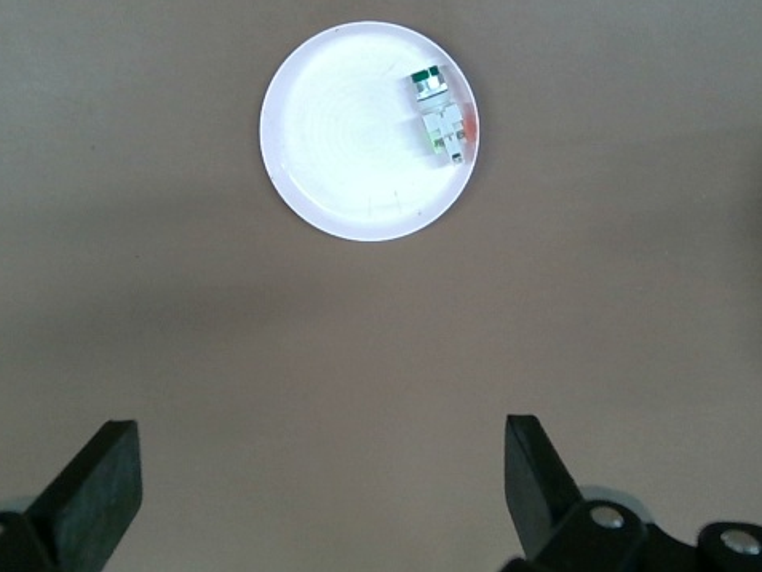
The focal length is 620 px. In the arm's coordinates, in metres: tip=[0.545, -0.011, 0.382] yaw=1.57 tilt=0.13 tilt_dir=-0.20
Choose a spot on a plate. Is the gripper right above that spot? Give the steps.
Plate: pixel (352, 162)
Spot straight below the gripper: (365, 174)
Gap right in the picture ~ -0.011 m
Gap up in the picture ~ 0.011 m
Picture right, in the arm's axes = (cos(yaw), sin(yaw)) = (cos(1.57), sin(1.57)) = (0.001, 1.000)
Picture up, in the arm's axes = (-sin(yaw), cos(yaw)) = (-1.000, 0.001)
Move = gap right * picture right + gap up * picture up = -0.011 * (0.001, 1.000) + 0.011 * (-1.000, 0.001) = (-0.011, -0.011) m
New position = tip + move = (0.545, -0.011) + (-0.011, -0.011) = (0.534, -0.022) m
Length of the move = sqrt((-0.011)**2 + (-0.011)**2) = 0.016 m
Lined up (within 0.02 m)? 0.016 < 0.02, so yes
